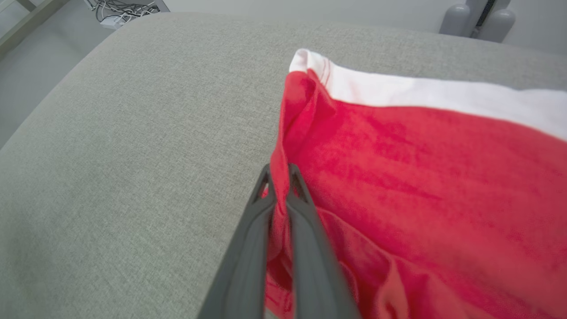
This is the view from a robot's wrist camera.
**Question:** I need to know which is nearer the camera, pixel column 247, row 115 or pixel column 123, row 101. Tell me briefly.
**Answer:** Pixel column 247, row 115 is nearer.

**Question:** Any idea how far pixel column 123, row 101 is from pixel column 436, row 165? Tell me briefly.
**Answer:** Somewhere around 32.9 centimetres.

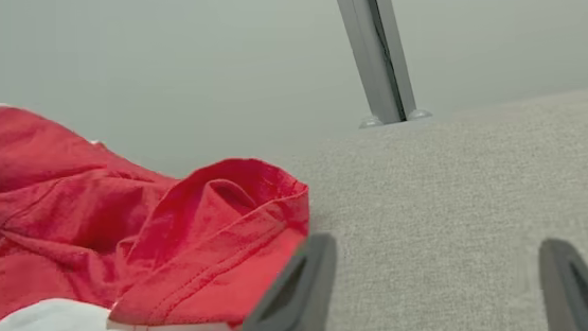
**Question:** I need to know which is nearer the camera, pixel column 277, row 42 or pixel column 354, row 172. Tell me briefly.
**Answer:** Pixel column 354, row 172 is nearer.

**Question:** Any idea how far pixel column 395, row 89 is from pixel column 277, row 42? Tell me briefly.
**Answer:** Somewhere around 16.2 centimetres.

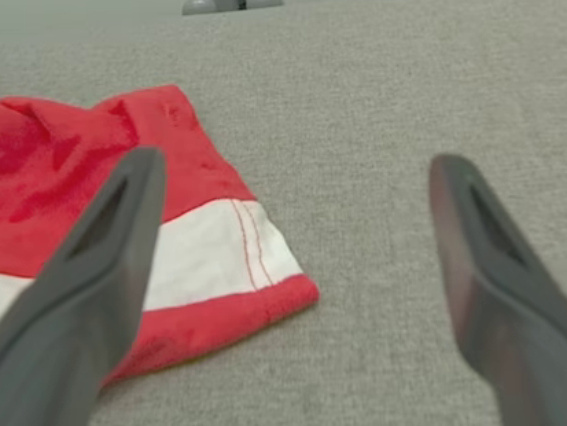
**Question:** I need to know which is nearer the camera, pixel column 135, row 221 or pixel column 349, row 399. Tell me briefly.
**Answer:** Pixel column 135, row 221 is nearer.

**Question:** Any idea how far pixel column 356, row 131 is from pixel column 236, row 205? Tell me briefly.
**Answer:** Somewhere around 7.3 centimetres.

